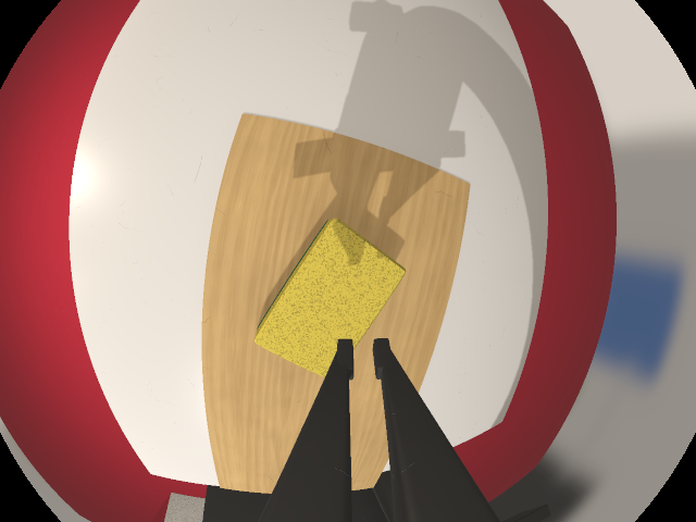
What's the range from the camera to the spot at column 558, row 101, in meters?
It's 1.293m away.

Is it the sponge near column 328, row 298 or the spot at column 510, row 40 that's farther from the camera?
The spot at column 510, row 40 is more distant.

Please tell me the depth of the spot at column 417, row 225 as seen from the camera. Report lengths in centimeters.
The spot at column 417, row 225 sits about 19.8cm away.

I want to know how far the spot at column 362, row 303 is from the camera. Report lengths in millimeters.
Its depth is about 167mm.

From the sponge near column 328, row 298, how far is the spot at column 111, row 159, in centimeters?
About 22.4cm, straight-line.

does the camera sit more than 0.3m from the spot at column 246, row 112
Nope

